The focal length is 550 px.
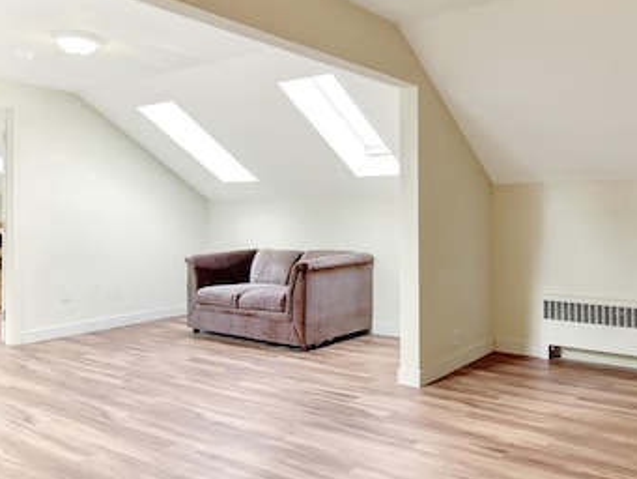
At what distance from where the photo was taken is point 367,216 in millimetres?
5623

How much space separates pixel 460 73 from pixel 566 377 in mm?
2253

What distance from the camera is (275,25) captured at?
2763 millimetres

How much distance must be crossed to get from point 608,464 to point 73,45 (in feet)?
13.5

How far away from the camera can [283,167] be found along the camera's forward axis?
228 inches

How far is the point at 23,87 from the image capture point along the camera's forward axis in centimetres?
563

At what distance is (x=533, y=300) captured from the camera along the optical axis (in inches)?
169

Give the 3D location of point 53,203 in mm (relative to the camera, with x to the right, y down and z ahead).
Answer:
(-2470, -354, 5801)

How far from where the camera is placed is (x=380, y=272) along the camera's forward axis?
5.48 meters

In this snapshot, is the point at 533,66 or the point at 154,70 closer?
the point at 533,66

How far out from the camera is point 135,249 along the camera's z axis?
6.50m

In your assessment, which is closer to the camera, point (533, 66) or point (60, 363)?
point (533, 66)

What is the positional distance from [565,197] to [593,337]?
1.10 meters

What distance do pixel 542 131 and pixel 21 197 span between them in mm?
4624

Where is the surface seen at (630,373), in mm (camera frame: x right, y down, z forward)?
(2281, 979, 3746)

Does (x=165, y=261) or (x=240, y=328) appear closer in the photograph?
(x=240, y=328)

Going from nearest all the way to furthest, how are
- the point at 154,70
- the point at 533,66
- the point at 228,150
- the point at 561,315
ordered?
the point at 533,66
the point at 561,315
the point at 154,70
the point at 228,150

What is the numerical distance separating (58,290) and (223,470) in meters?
3.79

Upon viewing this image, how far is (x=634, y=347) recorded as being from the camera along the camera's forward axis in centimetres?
373

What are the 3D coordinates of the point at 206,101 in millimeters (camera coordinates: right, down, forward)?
(-992, -1275, 5363)

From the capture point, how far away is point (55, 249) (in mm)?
5815

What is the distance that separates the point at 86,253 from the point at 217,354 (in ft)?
6.70

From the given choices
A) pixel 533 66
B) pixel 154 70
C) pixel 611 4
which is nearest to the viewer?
pixel 611 4
